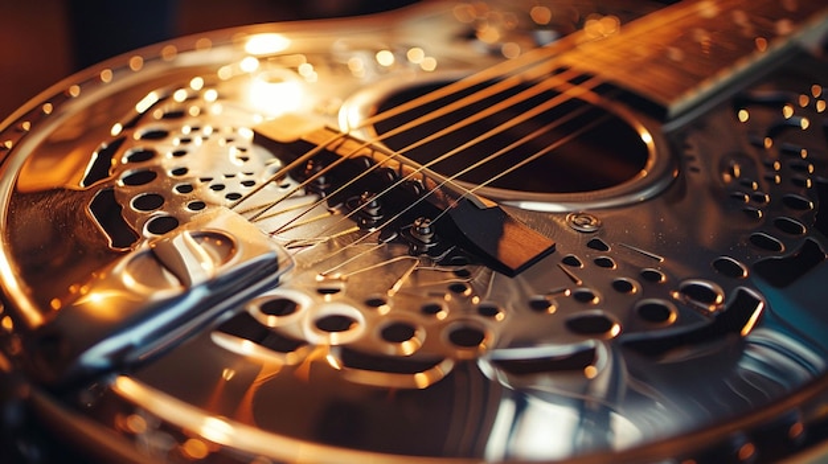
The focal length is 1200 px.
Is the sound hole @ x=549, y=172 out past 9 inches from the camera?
yes
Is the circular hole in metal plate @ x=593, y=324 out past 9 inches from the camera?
yes
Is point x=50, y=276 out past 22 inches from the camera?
no
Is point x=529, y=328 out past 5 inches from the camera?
yes
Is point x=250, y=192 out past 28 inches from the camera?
no
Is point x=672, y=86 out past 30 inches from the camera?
no
